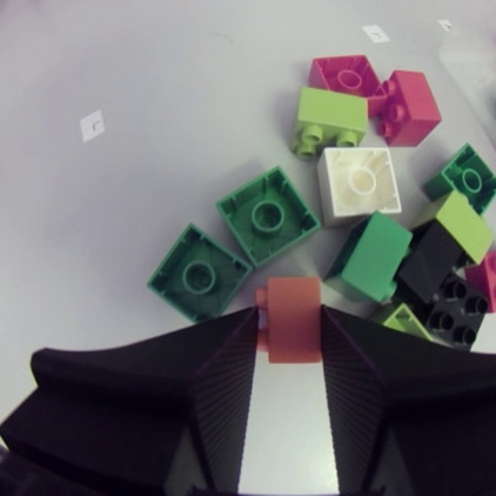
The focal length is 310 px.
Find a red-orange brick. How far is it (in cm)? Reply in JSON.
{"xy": [294, 316], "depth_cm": 10.6}
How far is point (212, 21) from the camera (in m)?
0.176
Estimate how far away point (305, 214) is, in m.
0.131
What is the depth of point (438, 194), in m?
0.152
